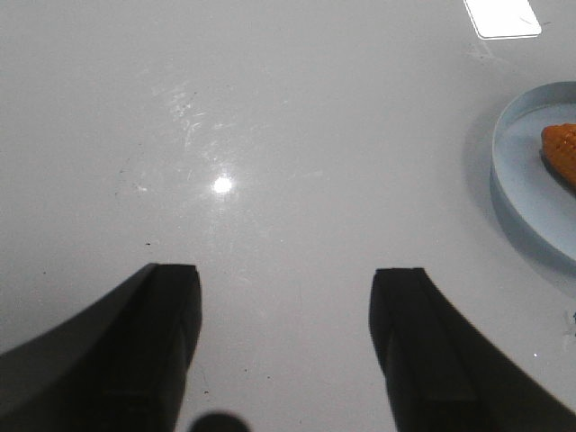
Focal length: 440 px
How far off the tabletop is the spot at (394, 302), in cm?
~21.7 cm
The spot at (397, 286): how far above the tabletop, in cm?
~21.3 cm
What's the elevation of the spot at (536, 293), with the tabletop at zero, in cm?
~0.0 cm
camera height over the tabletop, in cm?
~31.3 cm
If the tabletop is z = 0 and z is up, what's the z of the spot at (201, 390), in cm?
~0.0 cm
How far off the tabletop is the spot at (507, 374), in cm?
~23.3 cm
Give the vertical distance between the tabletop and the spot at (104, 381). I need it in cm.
~23.0 cm
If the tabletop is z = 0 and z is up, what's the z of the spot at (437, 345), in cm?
~22.7 cm
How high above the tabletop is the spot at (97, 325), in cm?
~22.8 cm
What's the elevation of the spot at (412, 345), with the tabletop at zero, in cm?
~22.6 cm
